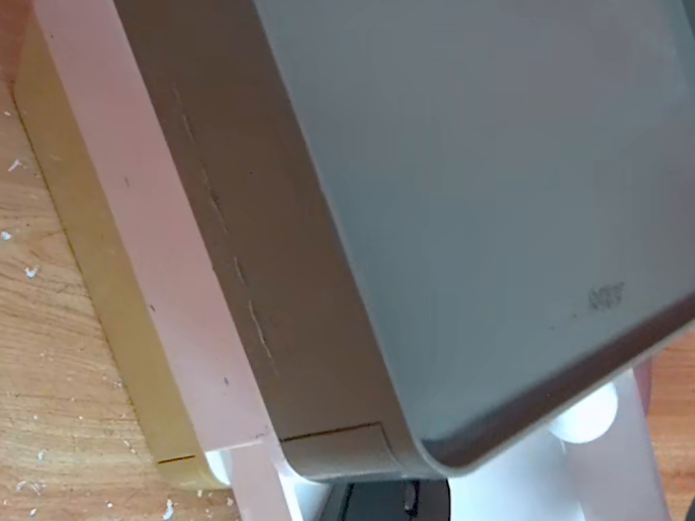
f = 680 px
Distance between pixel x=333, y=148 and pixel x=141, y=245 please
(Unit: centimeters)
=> 12.0
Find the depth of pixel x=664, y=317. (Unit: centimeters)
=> 21.9
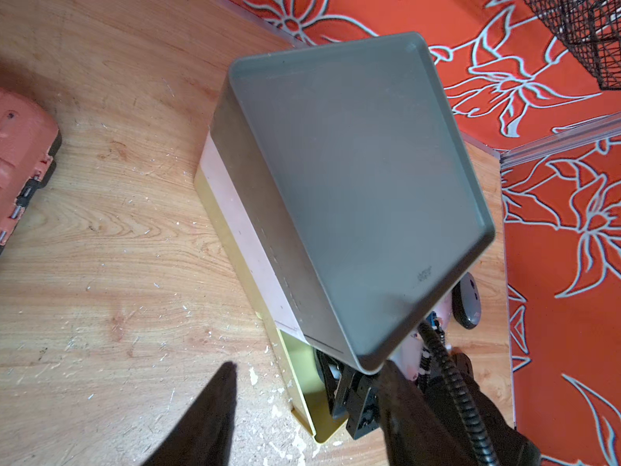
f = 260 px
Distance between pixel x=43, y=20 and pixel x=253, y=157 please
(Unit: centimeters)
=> 32.4
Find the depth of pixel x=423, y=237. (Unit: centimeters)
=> 21.5
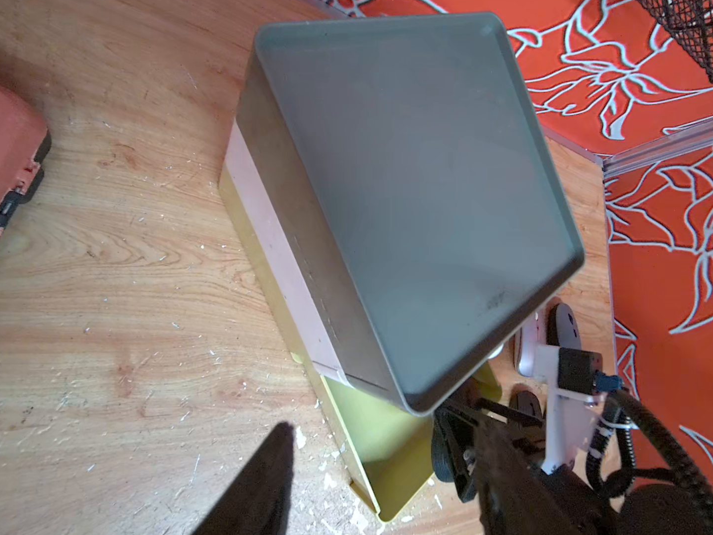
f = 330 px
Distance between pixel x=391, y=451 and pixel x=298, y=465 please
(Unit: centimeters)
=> 11.1
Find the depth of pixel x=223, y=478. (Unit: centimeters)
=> 32.7
